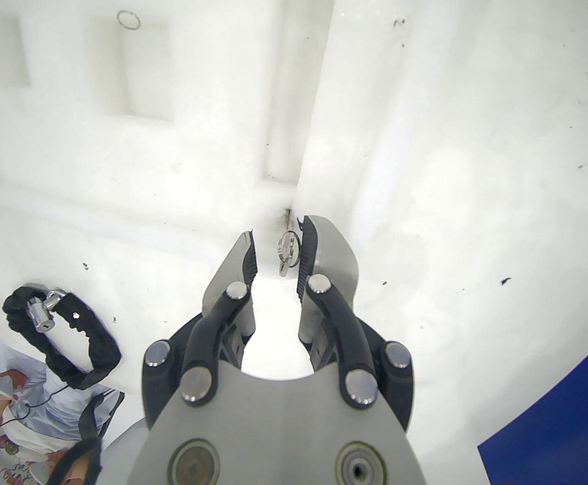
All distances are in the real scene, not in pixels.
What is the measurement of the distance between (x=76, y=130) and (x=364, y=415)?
0.783 ft

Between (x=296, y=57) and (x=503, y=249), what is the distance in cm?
19.3

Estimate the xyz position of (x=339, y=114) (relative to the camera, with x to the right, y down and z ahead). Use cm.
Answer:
(3.1, -7.0, 12.5)

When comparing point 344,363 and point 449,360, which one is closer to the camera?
point 344,363

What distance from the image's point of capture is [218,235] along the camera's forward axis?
181mm

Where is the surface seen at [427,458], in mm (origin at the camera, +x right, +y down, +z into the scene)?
(228, 361, 313)

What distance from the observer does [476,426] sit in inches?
10.11

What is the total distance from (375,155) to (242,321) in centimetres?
12.0

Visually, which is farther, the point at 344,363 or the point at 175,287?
the point at 175,287

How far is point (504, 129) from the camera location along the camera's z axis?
11.8cm

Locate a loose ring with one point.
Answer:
[129,20]

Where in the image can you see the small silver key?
[287,250]

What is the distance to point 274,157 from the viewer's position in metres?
0.146

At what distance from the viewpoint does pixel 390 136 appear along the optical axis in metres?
0.127

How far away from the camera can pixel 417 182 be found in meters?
0.140

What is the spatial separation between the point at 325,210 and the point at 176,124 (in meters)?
0.115

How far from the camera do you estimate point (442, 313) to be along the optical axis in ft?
0.607

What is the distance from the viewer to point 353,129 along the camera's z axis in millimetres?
128

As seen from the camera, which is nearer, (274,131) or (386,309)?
(274,131)
